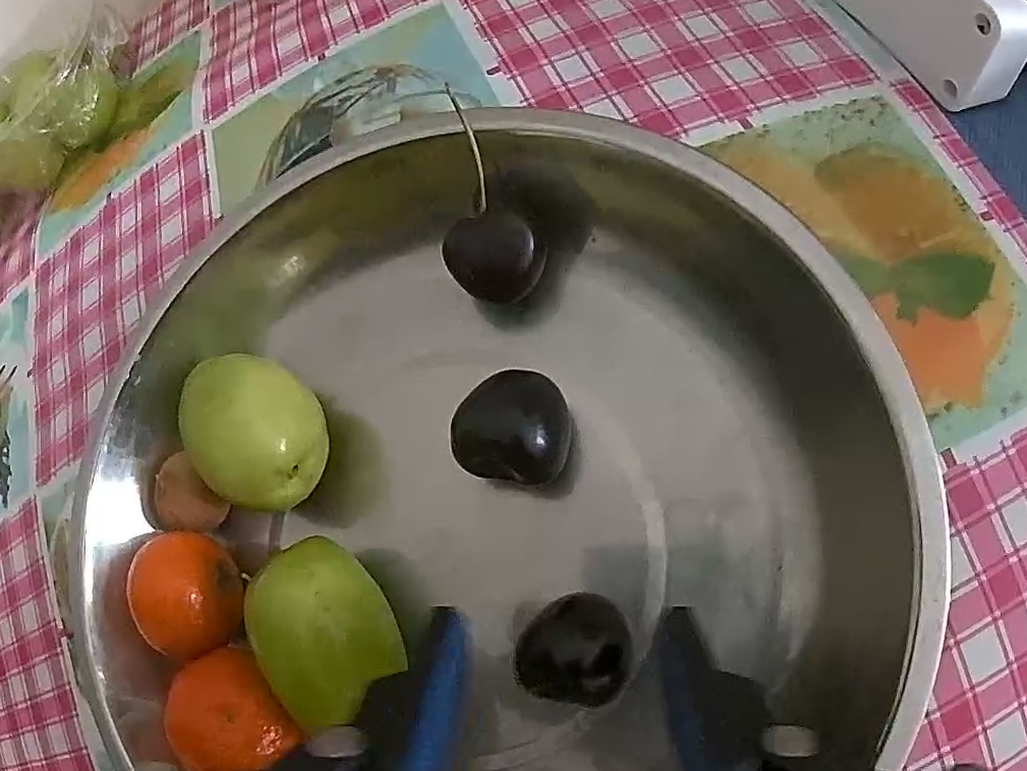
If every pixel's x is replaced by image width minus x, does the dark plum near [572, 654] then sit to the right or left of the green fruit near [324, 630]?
Left.
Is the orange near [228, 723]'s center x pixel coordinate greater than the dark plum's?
No.
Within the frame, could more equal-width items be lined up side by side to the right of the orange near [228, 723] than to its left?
Yes.
